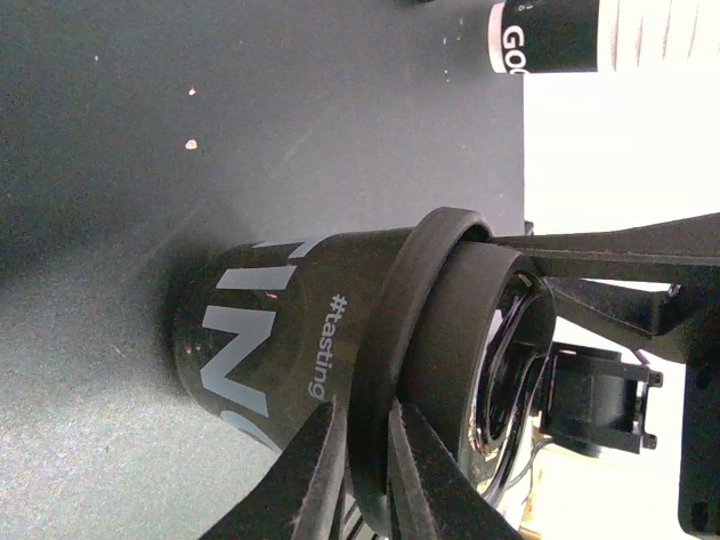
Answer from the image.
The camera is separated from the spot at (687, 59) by 35 centimetres.
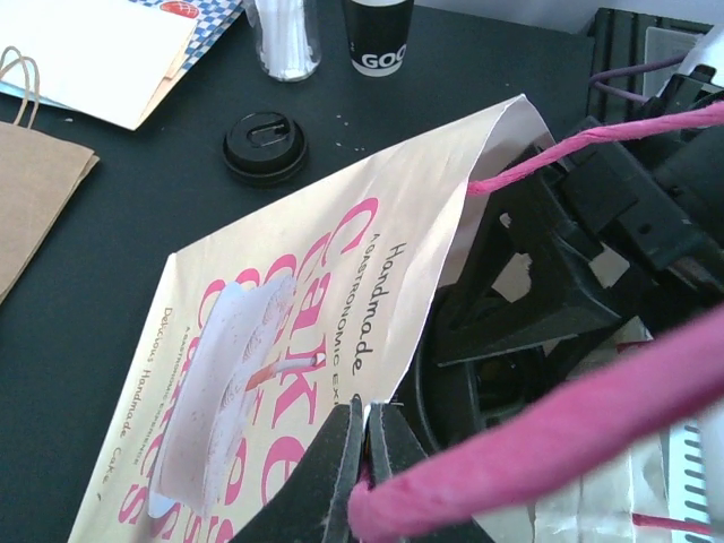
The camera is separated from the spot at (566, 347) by 22 centimetres.
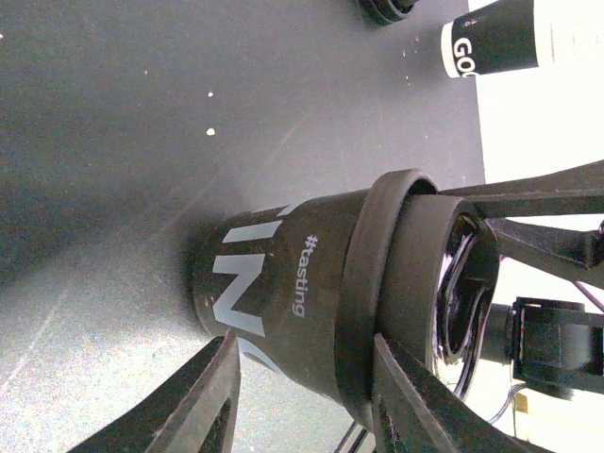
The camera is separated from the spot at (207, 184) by 17 centimetres.
